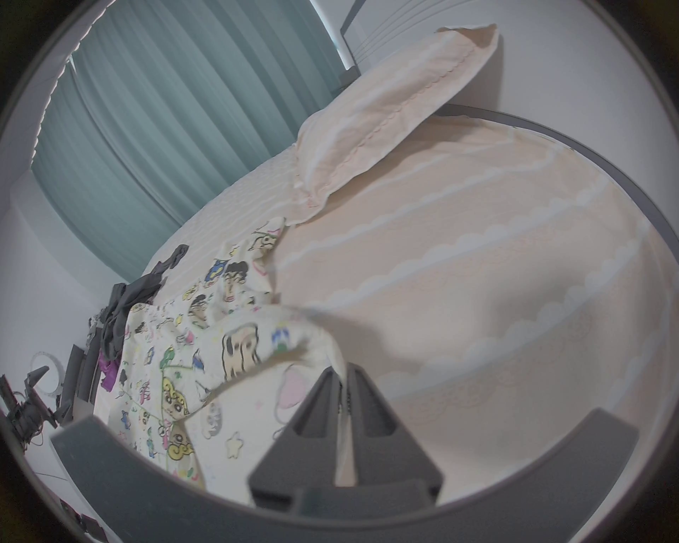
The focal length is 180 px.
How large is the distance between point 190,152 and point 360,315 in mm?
1639

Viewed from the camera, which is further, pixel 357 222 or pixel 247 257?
pixel 247 257

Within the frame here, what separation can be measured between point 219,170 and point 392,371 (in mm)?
1596

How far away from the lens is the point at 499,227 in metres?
0.116

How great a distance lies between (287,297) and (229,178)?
4.822 feet

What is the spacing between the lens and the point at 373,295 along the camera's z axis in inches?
5.23

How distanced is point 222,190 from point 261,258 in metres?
1.433

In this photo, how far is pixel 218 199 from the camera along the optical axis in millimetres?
783

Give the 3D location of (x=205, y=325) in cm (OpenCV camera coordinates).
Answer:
(-14.7, 5.8, 16.7)

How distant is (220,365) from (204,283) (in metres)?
0.191

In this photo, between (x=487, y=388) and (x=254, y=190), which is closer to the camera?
(x=487, y=388)

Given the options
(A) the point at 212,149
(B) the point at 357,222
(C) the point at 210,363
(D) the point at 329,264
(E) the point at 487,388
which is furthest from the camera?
(A) the point at 212,149

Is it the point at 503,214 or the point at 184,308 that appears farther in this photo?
the point at 184,308

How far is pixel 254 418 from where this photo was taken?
0.102 m

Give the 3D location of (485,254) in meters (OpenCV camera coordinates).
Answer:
(0.106, -0.013, 0.111)

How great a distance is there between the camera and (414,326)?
0.107 metres

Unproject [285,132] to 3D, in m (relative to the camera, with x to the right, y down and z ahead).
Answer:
(-0.378, -0.957, 1.031)

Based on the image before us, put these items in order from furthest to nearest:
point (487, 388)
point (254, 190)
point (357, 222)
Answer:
point (254, 190), point (357, 222), point (487, 388)

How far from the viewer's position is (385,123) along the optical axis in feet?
0.664

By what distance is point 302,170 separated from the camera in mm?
270

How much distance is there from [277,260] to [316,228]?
6.1 cm

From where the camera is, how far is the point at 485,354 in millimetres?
79

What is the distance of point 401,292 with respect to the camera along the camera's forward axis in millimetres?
124
